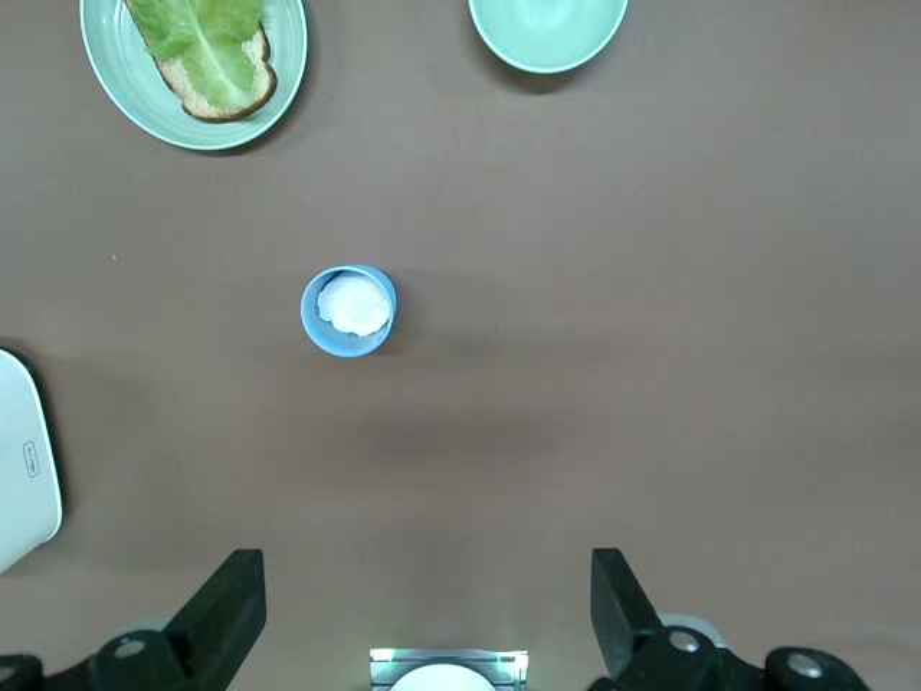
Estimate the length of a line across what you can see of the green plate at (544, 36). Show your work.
Physical size: about 11.3 cm
Edges: (482, 36), (612, 36)
Size in the image = 612 - 482 = 130 px
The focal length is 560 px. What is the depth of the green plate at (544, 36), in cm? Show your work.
Depth = focal length * physical size / size in the image = 560 * 11.3 / 130 = 48.7 cm
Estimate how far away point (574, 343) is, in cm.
59.0
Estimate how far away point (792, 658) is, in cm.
9.7
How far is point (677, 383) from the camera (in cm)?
60.2
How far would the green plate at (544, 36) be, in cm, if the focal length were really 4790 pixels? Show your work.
Depth = focal length * physical size / size in the image = 4790 * 11.3 / 130 = 416.4 cm
